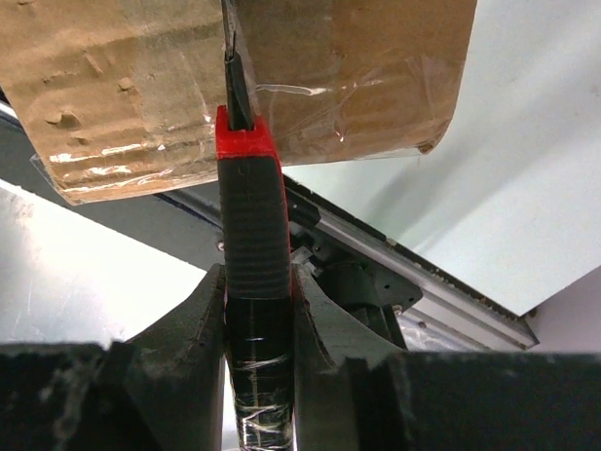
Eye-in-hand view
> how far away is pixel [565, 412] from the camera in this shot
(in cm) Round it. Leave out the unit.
3
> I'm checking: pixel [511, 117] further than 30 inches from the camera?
No.
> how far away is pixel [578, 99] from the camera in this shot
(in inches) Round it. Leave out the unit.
15
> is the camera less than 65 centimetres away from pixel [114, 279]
Yes.
